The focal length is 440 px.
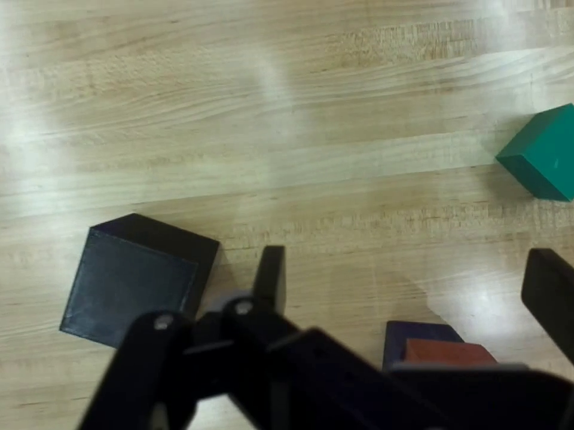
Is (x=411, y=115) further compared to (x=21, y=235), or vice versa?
(x=21, y=235)

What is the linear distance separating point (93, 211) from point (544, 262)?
29.9cm

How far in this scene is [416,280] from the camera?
12.83 inches

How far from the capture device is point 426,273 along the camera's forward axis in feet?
1.065

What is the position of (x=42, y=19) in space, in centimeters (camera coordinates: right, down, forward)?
(-16.8, -13.5, 31.9)

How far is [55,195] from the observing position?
1.095ft

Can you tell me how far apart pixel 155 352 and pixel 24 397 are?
332mm

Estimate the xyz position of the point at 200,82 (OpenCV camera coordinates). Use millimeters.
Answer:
(-60, -94, 317)

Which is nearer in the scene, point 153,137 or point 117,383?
point 117,383

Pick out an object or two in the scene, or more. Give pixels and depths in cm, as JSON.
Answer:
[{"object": "black cube", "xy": [134, 280], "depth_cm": 26.6}, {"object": "red cube", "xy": [448, 352], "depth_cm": 27.3}]

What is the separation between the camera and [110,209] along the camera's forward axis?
33.3cm

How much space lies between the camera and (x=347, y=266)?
328 millimetres

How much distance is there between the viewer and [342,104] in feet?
1.027

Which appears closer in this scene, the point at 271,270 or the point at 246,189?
the point at 271,270

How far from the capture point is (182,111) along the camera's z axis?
1.052ft

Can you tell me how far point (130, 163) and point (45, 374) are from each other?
0.176 metres

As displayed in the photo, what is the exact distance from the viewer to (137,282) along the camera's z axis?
26.6cm

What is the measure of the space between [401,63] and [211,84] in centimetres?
13.6
